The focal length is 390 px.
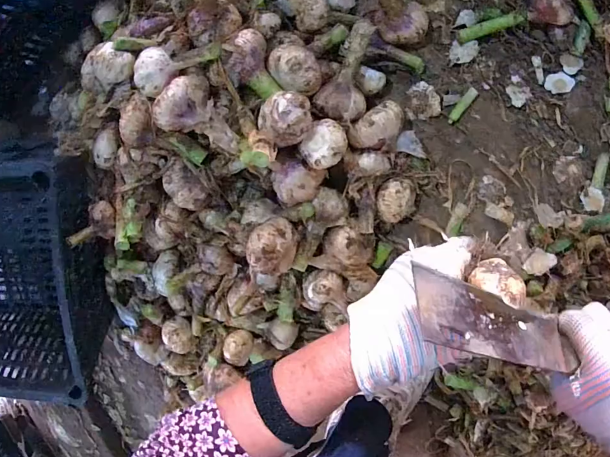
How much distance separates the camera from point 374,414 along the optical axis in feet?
1.04

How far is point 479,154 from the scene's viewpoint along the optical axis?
15.44 inches

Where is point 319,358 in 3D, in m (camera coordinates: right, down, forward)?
(0.008, 0.087, 0.257)

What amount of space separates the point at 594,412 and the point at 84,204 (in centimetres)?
59.3

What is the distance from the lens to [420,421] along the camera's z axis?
47.0 centimetres

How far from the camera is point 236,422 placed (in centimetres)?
26.1

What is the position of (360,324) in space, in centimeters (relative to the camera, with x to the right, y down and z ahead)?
(3.6, 6.3, 25.3)

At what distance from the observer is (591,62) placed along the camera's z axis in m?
0.33

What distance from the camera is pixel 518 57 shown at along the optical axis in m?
0.36

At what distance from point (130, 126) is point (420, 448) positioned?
1.780 feet

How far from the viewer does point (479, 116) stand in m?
0.38

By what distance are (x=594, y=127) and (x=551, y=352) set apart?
0.29 metres

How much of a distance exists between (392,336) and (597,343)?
0.14 meters

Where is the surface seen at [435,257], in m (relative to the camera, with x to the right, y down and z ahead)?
(0.089, 0.020, 0.258)

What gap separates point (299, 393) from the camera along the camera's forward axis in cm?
25.1

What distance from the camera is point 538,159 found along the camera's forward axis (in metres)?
0.37

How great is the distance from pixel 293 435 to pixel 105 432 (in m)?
0.66
